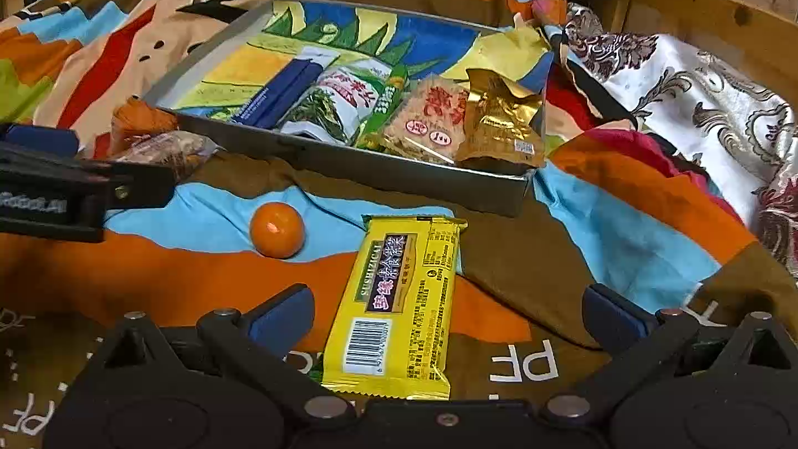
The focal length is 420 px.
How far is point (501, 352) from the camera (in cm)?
18.1
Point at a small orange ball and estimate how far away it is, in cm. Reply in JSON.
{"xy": [276, 229], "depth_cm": 22.4}
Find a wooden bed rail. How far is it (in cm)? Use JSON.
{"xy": [747, 26], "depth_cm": 34.3}
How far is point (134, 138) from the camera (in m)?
0.244
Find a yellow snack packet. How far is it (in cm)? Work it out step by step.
Location: (398, 304)
Opposite edges: (341, 299), (451, 309)
Span in pixels = √((451 − 341)² + (309 − 299)²) = 110 px
Real span ≈ 5.1 cm
Distance from the camera = focal length × real span / span in pixels = 420 × 5.1 / 110 = 19.5 cm
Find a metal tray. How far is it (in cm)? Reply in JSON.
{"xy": [355, 159], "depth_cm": 27.1}
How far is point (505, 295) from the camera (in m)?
0.205
